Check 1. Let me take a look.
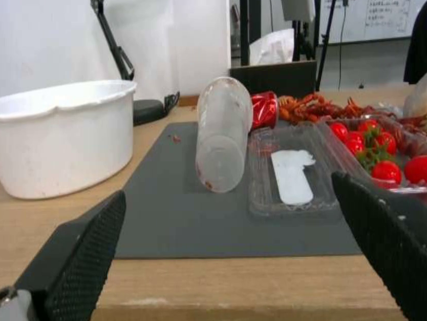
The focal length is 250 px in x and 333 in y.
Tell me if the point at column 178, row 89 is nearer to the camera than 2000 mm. Yep
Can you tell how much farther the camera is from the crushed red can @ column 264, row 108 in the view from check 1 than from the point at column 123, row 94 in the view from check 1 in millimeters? About 109 mm
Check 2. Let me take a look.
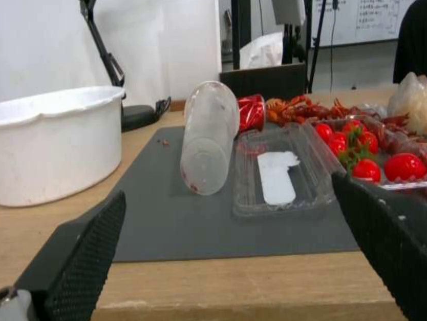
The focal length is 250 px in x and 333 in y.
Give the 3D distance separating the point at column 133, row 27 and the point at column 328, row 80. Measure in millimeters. About 2440 mm
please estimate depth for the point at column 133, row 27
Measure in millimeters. About 754 mm
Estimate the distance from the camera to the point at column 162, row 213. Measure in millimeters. About 280 mm
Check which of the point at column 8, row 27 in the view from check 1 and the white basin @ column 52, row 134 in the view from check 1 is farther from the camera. The point at column 8, row 27 in the view from check 1
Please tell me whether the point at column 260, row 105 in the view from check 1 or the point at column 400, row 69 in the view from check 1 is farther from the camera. The point at column 400, row 69 in the view from check 1
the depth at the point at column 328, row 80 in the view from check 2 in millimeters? About 2701 mm
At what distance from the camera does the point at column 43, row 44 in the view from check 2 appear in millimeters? About 767 mm
